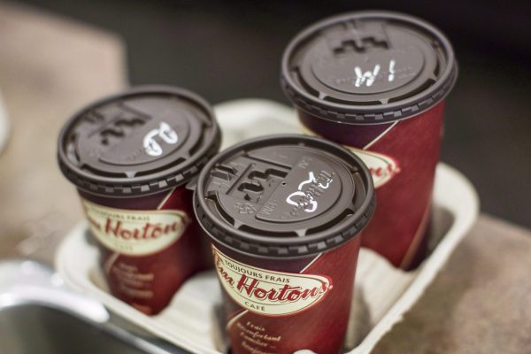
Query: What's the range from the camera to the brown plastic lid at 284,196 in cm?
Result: 51.2
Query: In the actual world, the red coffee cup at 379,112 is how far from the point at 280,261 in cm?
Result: 9.2
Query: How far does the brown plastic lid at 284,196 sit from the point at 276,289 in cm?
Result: 4.6
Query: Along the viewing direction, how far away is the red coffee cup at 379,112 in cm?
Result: 51.9
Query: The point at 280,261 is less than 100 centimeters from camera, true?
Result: Yes
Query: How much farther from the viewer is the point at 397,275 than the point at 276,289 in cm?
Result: 9.6
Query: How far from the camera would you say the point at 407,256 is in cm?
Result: 59.9
